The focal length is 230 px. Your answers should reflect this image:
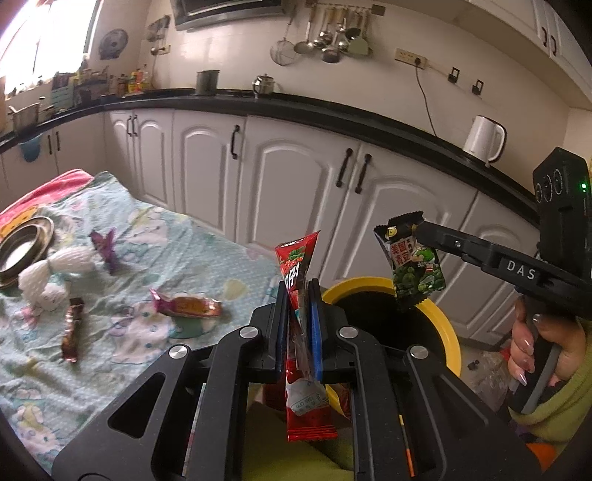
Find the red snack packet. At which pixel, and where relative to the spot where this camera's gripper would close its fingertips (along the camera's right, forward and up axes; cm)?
(296, 274), offset (0.1, -2.5, 1.7)

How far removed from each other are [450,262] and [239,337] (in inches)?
31.59

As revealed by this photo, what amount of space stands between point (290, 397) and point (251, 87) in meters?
1.469

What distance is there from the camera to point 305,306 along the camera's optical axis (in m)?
0.099

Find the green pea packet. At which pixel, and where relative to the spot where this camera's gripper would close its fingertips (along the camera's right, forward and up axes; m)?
(416,270), offset (0.093, 0.026, 0.008)

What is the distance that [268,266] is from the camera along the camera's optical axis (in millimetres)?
316

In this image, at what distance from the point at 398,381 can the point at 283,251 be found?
89mm

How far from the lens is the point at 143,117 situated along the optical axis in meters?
0.863

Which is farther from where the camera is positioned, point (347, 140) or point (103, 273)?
point (347, 140)

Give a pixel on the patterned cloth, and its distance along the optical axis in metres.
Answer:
[148, 237], 0.302 metres

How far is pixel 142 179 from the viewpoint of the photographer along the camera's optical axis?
42.72 inches

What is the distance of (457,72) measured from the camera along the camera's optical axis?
0.685 m

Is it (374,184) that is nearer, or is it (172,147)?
(374,184)

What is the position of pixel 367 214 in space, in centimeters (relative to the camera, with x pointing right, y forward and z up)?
(23.0, 70.0, 6.9)

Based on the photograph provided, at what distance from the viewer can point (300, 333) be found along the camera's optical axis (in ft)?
0.317

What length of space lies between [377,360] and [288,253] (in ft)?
0.247

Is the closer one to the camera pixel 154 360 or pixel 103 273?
pixel 154 360

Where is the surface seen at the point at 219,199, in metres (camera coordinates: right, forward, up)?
(-0.322, 0.915, 0.152)

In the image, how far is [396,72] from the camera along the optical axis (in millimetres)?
836

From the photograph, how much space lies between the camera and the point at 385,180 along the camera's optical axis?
0.626 m

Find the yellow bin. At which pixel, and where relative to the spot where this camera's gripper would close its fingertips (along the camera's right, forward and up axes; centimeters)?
(450, 333), offset (27.1, 17.4, -13.7)
